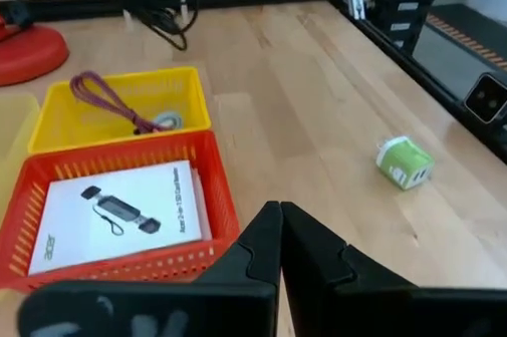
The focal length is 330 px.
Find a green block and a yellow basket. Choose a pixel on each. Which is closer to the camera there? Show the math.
Green block: at (403, 163), depth ≈ 29.6 cm
Yellow basket: at (144, 92), depth ≈ 36.2 cm
Depths: 29.6 < 36.2
Closer to the camera: green block
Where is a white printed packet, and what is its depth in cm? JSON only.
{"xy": [117, 217], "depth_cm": 24.0}
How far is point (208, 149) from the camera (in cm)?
28.0
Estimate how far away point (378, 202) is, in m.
0.29
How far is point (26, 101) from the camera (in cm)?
30.8
